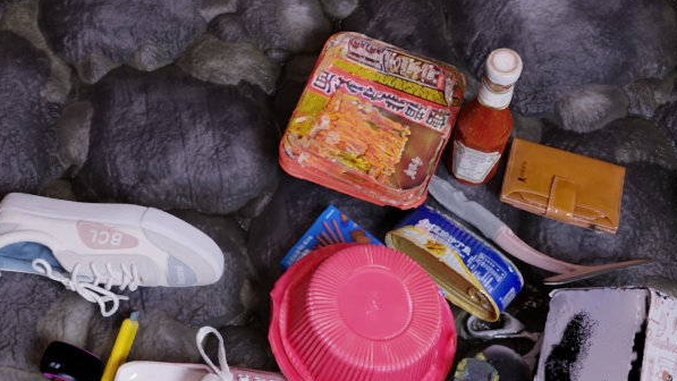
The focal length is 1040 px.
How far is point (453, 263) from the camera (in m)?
1.058
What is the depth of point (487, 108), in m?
1.038
